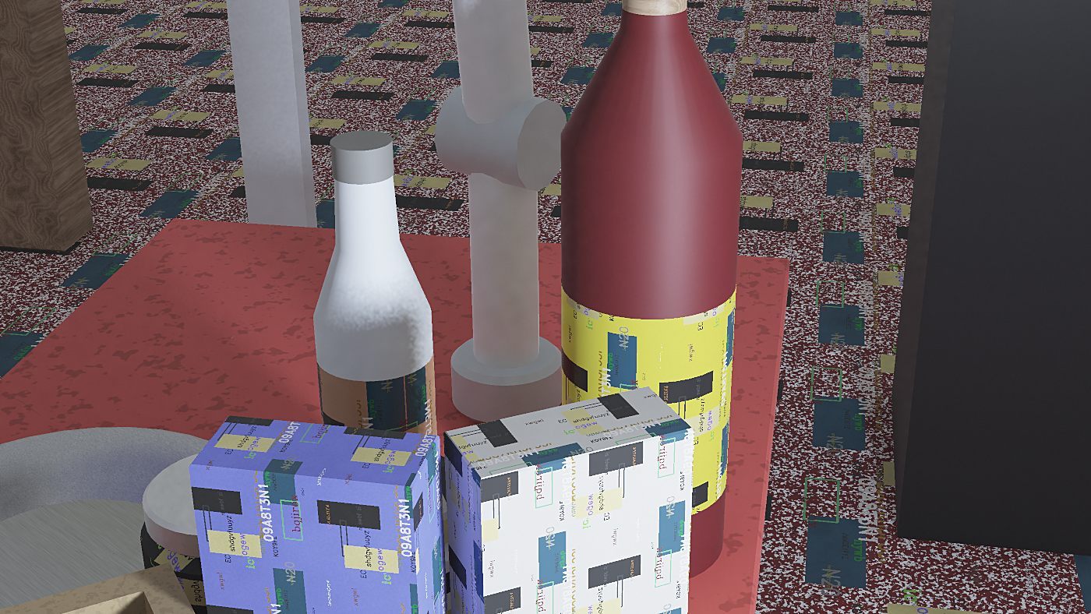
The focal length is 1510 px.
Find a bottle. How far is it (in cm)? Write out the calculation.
Position in the image: (654, 241)
Endpoints: (561, 289), (735, 289)
Size in pixels = 735 - 561 = 174 px
Real size: about 8.5 cm
Depth = focal length * real size / size in pixels = 1510 * 8.5 / 174 = 73.8 cm
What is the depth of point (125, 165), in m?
3.137
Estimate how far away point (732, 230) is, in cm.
72.7
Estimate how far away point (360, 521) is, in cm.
53.8
